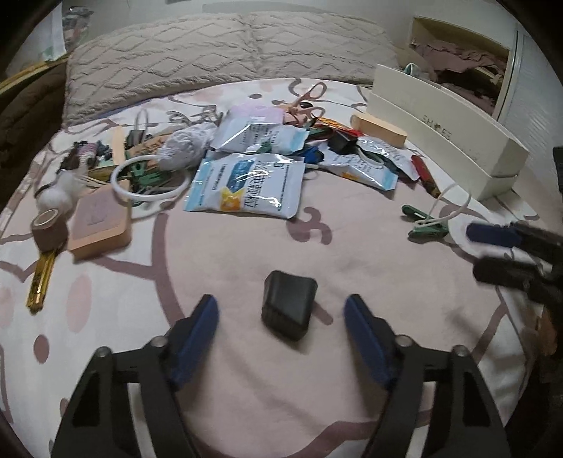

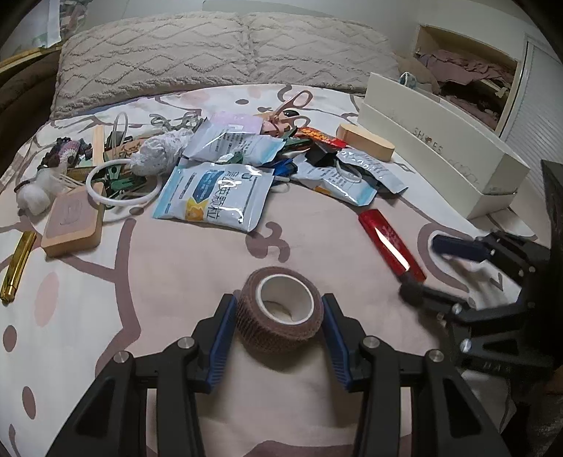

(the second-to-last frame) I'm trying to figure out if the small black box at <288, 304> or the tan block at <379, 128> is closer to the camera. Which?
small black box
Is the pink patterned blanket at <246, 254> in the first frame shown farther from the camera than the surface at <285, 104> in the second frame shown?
No
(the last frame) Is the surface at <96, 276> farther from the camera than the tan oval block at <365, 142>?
No
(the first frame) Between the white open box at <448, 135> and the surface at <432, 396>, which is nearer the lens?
surface at <432, 396>
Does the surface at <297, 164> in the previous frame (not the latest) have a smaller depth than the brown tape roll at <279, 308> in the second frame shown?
No
